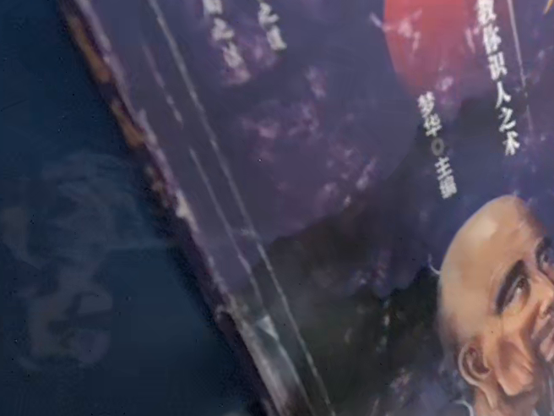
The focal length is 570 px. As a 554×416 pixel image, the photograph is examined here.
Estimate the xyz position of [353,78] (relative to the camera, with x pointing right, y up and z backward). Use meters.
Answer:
(0.014, 0.022, -0.104)

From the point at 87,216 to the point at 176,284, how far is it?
18 millimetres

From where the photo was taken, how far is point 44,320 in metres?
0.102

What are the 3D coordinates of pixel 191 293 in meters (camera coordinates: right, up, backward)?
(-0.014, -0.015, -0.110)

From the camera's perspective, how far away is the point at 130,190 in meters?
0.104

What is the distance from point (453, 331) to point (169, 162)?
7.1cm

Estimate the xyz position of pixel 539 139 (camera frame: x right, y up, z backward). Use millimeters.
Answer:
(64, 16, -128)

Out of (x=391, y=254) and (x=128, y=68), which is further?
(x=391, y=254)

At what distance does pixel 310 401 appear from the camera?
0.108 meters

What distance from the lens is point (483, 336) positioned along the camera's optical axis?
0.129 m

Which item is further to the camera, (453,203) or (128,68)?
(453,203)

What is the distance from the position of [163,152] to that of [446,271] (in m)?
0.063

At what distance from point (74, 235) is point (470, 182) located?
0.075 meters

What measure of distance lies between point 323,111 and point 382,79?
14mm

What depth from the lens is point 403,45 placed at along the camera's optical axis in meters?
0.107

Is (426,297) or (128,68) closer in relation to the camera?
(128,68)

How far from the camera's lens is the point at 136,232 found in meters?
0.105

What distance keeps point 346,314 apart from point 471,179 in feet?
0.131

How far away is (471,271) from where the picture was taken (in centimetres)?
12.4

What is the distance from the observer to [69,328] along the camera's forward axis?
0.104m

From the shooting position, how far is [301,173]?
0.332 feet
